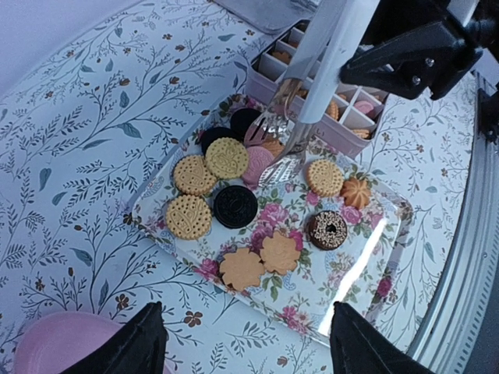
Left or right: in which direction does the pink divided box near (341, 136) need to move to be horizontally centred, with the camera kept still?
Left
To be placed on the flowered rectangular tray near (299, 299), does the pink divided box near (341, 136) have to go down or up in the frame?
Down
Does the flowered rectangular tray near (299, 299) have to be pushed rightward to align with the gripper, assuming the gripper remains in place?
No
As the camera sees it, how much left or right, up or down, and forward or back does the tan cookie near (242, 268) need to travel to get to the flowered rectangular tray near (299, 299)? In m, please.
Right: 0.060 m / down: 0.040 m / forward: 0.009 m
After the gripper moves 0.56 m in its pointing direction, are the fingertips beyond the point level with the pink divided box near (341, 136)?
Yes
